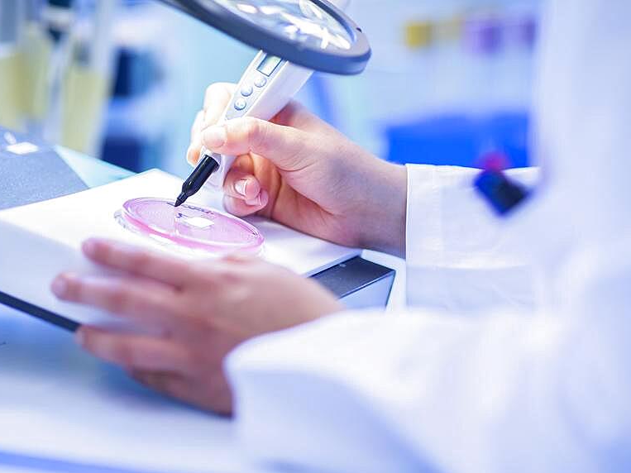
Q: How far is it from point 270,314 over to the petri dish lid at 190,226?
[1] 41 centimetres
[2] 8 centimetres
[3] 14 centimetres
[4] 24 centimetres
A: 3
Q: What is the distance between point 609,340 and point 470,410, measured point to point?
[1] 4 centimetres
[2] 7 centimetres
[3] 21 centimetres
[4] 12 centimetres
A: 2
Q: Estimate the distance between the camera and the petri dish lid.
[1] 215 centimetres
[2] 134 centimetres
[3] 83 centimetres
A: 3
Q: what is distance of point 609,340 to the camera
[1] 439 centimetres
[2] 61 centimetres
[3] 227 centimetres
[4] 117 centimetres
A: 2
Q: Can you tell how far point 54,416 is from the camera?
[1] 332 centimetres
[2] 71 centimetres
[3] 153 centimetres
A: 2
